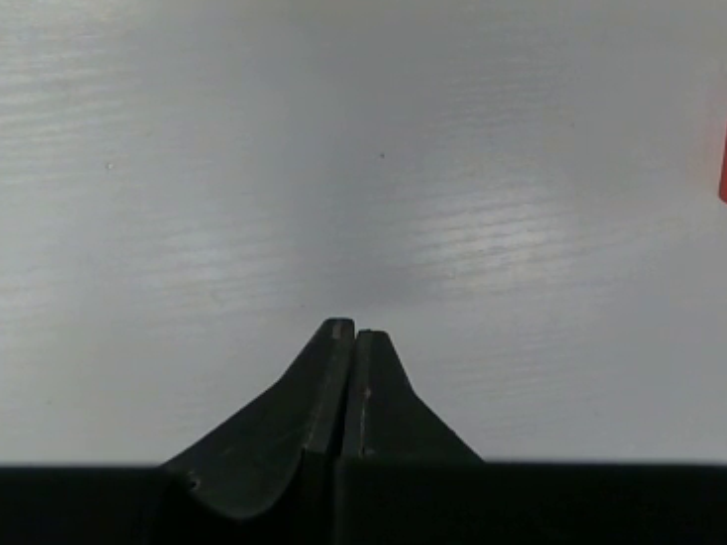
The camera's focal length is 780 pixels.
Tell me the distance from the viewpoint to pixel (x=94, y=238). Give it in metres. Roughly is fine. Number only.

0.23

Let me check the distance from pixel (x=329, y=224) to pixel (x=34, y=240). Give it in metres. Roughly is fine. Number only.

0.09

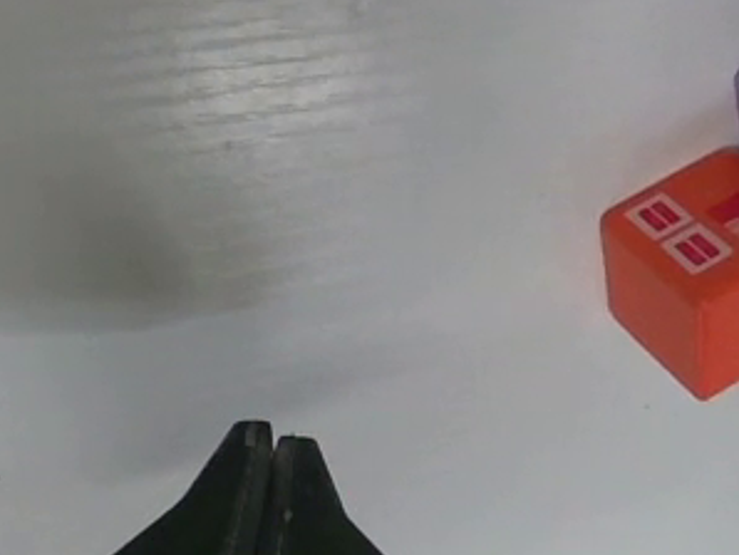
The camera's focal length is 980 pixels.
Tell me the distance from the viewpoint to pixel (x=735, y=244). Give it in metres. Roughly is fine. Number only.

0.18

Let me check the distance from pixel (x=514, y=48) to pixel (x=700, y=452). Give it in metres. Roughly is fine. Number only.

0.15

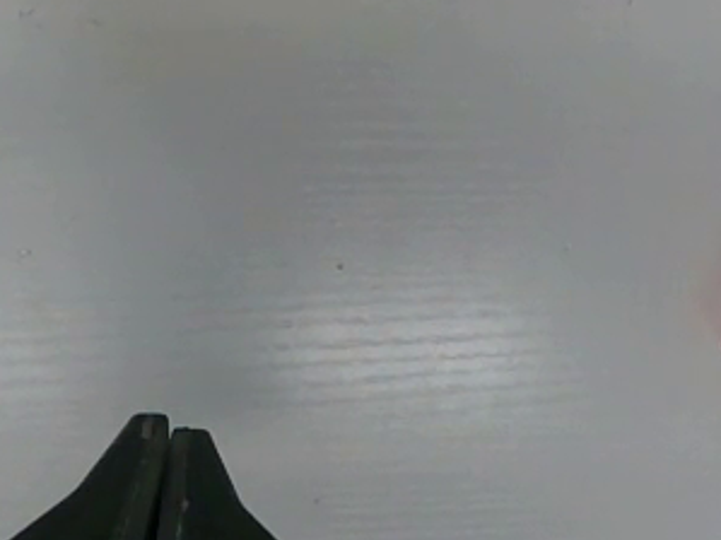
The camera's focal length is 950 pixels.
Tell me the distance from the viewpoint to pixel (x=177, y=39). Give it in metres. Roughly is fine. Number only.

0.21

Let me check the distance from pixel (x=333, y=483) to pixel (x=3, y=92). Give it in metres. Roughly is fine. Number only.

0.14

